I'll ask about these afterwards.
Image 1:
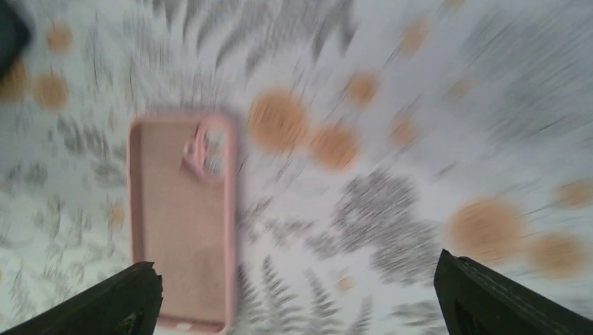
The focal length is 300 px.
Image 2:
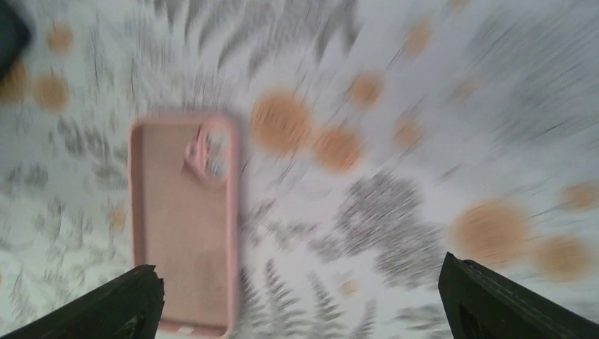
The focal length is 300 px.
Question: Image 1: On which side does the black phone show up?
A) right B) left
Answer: B

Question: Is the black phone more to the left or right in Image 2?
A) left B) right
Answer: A

